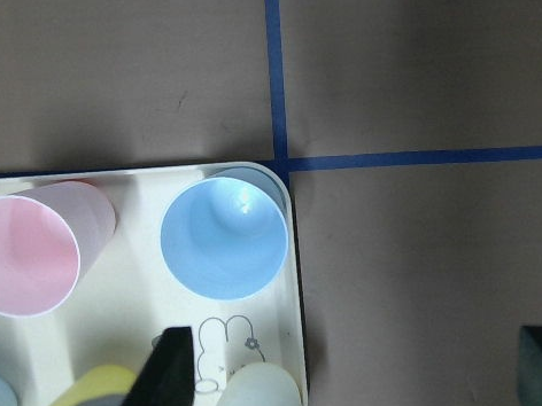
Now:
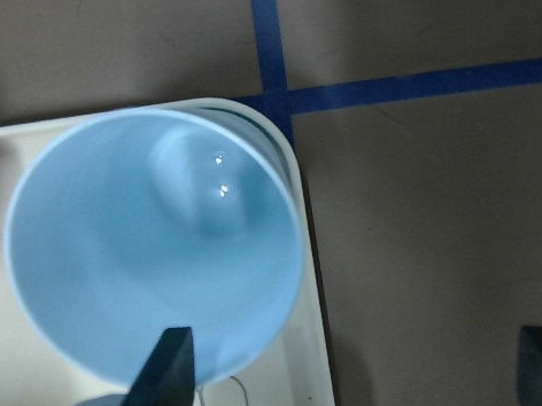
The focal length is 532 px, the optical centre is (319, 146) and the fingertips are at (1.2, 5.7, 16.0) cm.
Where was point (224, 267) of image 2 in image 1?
[246, 252]
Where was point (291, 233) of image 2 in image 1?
[283, 237]
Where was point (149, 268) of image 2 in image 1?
[209, 249]
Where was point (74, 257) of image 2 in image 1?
[178, 240]
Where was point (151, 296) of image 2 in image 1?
[210, 261]
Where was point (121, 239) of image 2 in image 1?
[196, 233]
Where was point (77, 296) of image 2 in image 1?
[180, 258]
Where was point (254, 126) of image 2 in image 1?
[268, 178]
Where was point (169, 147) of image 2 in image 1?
[221, 186]
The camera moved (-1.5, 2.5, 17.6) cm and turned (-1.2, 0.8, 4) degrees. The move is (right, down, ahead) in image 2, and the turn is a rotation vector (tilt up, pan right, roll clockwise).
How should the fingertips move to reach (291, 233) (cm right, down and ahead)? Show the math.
In image 1: (283, 237)
Lens distortion: small
Corrected for the turn = (283, 237) rotated by (1.2, -0.8, -4) degrees = (282, 228)
Parallax in x = 282 - 291 = -9 px, too small to triangulate
Estimated depth ≈ 19.1 cm
Right of the camera = (x - centre x) × depth / focal length = (291 - 319) × 19.1 / 532 = -1.0 cm
Down from the camera = (y - centre y) × depth / focal length = (233 - 146) × 19.1 / 532 = 3.1 cm
Offset = (right, down, depth) - fingertips = (-1.0, 3.1, 19.1) - (1.2, 5.7, 16.0) = (-2.2, -2.6, 3.1) cm
Between the fingers? no
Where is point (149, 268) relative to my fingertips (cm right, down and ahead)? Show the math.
In image 1: (209, 249)
Lens distortion: small
Corrected for the turn = (209, 249) rotated by (1.2, -0.8, -4) degrees = (209, 245)
Parallax in x = 209 - 149 = 60 px
Pixels from centre = 209 - 319 = -110 px
Depth = (focal length × move right - pixels from centre × move ahead) / parallax = (532 × (-1.5) - (-110) × 17.6) / 60 = (-798 - (-1936)) / 60 = 1138 / 60 = 19.0 cm
Right of the camera = (x - centre x) × depth / focal length = (149 - 319) × 19.0 / 532 = -6.1 cm
Down from the camera = (y - centre y) × depth / focal length = (268 - 146) × 19.0 / 532 = 4.4 cm
Offset = (right, down, depth) - fingertips = (-6.1, 4.4, 19.0) - (1.2, 5.7, 16.0) = (-7.3, -1.3, 3.0) cm
Between the fingers? no
